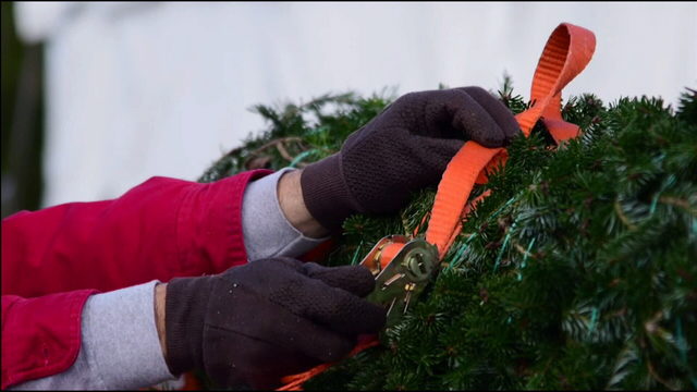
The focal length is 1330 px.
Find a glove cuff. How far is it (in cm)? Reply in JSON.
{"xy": [185, 322], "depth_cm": 109.8}
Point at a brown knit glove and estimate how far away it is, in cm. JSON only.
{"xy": [403, 152], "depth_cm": 120.3}
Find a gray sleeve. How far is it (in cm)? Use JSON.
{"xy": [270, 222], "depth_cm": 130.2}
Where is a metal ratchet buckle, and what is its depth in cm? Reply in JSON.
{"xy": [400, 273], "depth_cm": 110.2}
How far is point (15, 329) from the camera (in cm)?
110.6
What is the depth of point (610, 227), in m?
0.962
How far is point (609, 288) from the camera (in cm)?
94.5
